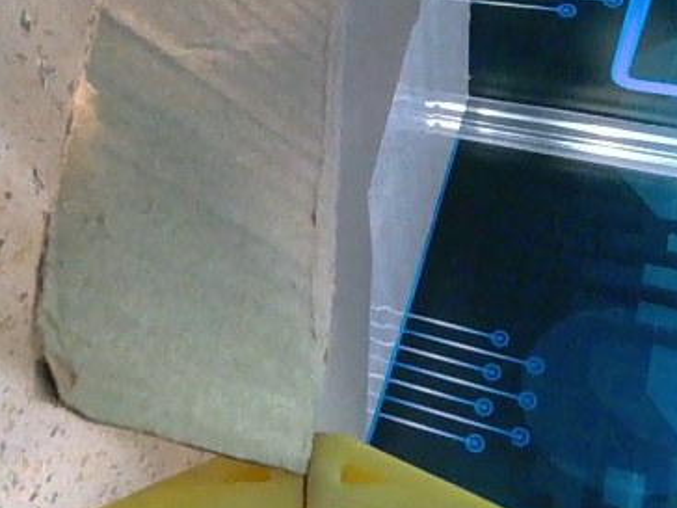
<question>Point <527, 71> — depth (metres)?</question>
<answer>0.79 m</answer>
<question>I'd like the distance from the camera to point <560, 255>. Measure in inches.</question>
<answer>31 in</answer>
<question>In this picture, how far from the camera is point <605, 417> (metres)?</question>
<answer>0.72 m</answer>
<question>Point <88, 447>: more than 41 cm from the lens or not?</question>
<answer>no</answer>
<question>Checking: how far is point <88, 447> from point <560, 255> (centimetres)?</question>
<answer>66 cm</answer>
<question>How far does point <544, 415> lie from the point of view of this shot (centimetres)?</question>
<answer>73 cm</answer>
